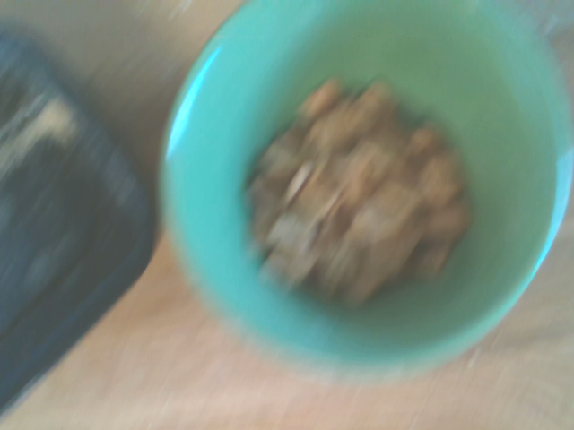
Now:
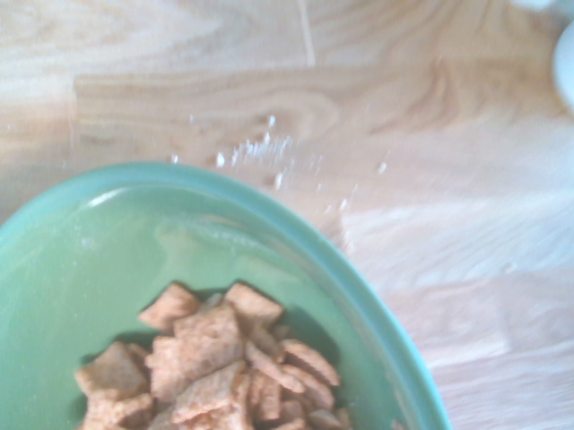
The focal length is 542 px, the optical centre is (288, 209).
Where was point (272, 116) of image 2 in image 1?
out of view
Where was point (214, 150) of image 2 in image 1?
out of view
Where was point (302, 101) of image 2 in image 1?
out of view
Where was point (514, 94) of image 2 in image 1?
out of view
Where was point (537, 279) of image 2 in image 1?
out of view
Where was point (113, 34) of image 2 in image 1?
out of view
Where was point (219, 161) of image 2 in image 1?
out of view
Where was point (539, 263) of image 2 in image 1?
out of view
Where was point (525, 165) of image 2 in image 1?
out of view
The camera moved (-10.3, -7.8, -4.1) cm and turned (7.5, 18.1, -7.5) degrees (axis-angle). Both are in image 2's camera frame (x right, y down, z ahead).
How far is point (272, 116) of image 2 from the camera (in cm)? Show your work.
Same point in image 1: out of view, so can't triangulate
Depth: about 34.2 cm
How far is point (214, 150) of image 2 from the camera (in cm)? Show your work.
Same point in image 1: out of view, so can't triangulate
Depth: about 32.9 cm
